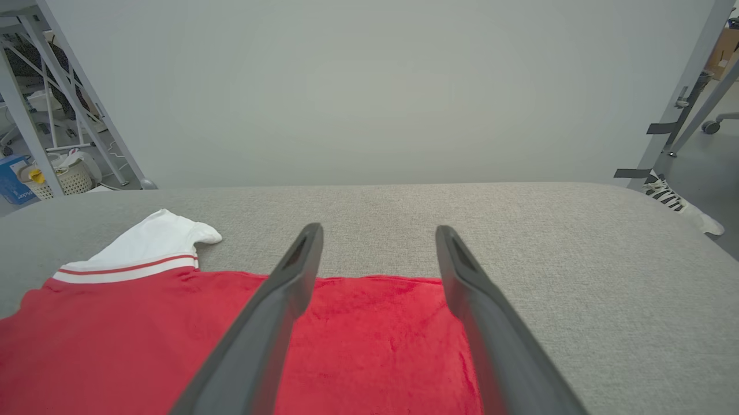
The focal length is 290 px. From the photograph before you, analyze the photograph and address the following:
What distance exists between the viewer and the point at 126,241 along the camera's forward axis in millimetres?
296

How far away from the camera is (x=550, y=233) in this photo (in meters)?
0.30

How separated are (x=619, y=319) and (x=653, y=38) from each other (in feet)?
1.49

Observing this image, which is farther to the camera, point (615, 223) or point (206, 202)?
point (206, 202)

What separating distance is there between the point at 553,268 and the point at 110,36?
732 mm

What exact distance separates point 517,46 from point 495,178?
23.1 cm

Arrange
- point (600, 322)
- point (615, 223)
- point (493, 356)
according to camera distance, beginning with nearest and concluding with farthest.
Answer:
point (493, 356) < point (600, 322) < point (615, 223)

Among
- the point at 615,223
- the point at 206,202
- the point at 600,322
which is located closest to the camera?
the point at 600,322

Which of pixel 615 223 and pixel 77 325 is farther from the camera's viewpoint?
pixel 615 223

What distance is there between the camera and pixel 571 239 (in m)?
0.29

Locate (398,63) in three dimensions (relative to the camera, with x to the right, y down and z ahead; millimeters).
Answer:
(46, -223, 440)

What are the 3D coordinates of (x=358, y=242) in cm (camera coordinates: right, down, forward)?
(-1.0, 3.9, 29.9)

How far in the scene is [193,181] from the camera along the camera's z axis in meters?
0.61

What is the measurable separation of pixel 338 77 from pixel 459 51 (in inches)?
7.52

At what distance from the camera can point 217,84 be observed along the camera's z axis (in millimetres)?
487

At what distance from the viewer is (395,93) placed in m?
0.47

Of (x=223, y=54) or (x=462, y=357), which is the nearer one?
(x=462, y=357)

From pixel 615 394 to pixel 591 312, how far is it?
0.06 metres

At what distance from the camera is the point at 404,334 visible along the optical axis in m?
0.21

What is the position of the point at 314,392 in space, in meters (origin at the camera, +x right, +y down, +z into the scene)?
(-0.035, 0.121, 0.181)

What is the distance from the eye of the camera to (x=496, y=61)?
16.83 inches

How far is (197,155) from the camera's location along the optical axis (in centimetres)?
56.9

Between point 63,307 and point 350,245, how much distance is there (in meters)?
0.27
